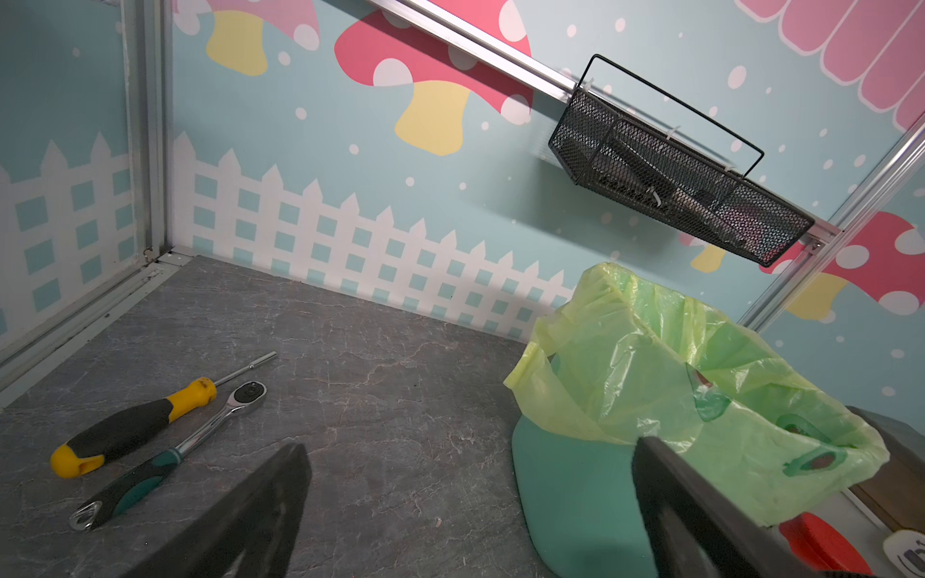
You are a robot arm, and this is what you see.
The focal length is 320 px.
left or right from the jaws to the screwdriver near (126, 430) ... left
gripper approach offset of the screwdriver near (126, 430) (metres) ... 0.125
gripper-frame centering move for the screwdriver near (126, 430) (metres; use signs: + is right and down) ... [-0.284, 0.138]
